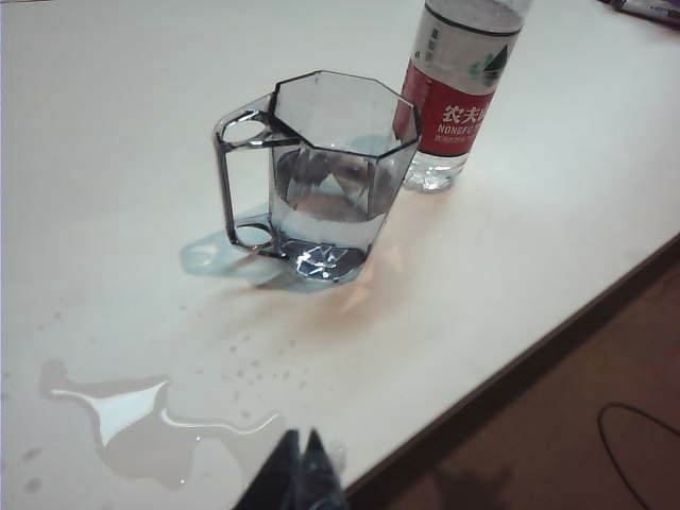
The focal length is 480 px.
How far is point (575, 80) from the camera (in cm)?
60.2
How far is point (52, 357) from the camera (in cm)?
24.2
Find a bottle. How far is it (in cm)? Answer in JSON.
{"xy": [465, 37], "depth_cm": 30.2}
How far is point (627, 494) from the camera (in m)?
1.018
